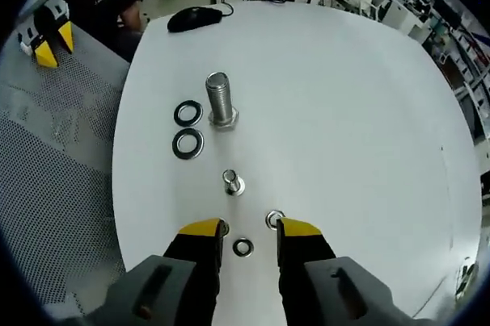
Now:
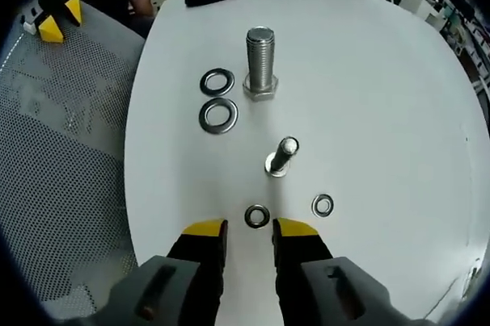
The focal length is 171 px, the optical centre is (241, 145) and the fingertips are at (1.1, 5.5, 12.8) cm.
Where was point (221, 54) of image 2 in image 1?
[193, 86]
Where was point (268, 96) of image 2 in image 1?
[229, 128]
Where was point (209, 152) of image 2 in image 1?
[181, 175]
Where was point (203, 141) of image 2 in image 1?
[176, 165]
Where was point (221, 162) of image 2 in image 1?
[190, 183]
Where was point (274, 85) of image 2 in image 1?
[235, 117]
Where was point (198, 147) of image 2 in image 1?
[172, 170]
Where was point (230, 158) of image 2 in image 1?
[197, 180]
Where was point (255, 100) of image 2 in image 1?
[218, 130]
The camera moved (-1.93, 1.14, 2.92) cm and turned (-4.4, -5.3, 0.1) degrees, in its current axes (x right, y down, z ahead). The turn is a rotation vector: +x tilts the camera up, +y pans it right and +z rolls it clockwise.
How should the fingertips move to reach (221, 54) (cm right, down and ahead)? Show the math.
Match in image 1: (193, 86)
Lens distortion: too large to triangulate
Depth: about 17.7 cm
Right of the camera: about -2.4 cm
Down from the camera: about -10.6 cm
Offset = (right, down, depth) - fingertips = (-2.4, -10.6, 17.7) - (1.1, 5.5, 12.8) = (-3.5, -16.1, 4.9) cm
Would closing now pinch that exact spot? no
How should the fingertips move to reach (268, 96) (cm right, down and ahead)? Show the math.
Match in image 1: (229, 128)
Lens distortion: small
Corrected for the turn = (229, 128) rotated by (4.4, 5.3, -0.1) degrees = (245, 115)
Disparity in x = 245 - 268 = -23 px
Pixels from centre = 245 - 241 = 4 px
Depth = (focal length * move right - pixels from centre * move ahead) / disparity = (171 * (-1.93) - 4 * 2.92) / (-23) = (-330.03 - 11.68) / (-23) = -341.71 / (-23) = 14.9 cm
Right of the camera: about 2.4 cm
Down from the camera: about -4.5 cm
Offset = (right, down, depth) - fingertips = (2.4, -4.5, 14.9) - (1.1, 5.5, 12.8) = (1.3, -10.0, 2.1) cm
Would closing now pinch that exact spot? no
